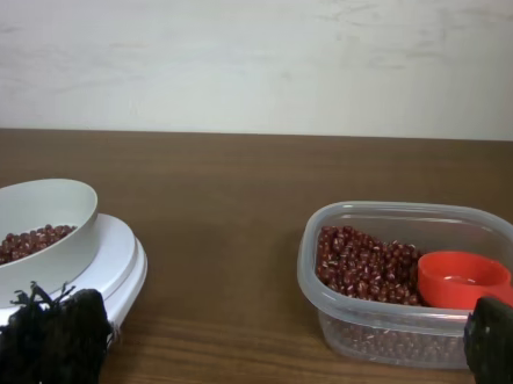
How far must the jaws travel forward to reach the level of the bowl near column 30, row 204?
221 mm from the fingertips.
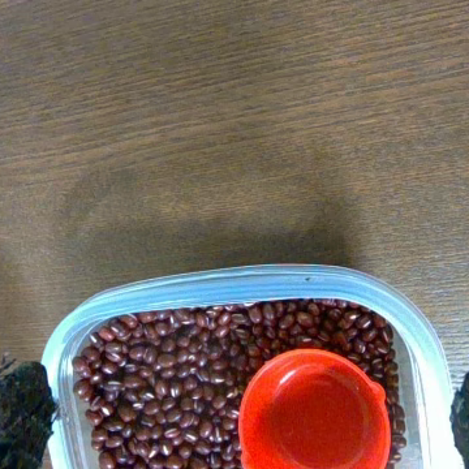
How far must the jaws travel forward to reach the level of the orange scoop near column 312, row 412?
55 mm from the fingertips.
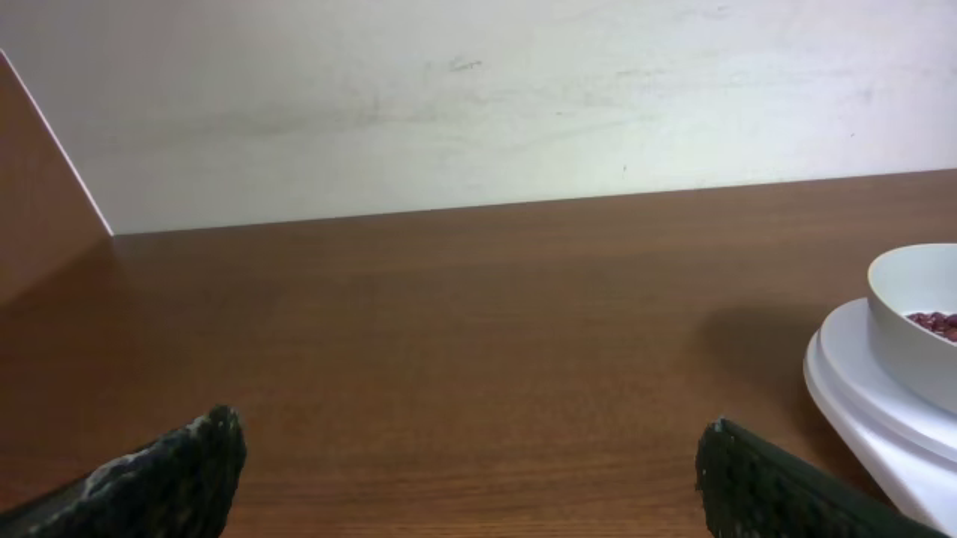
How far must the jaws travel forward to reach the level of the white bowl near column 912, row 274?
191 mm from the fingertips.
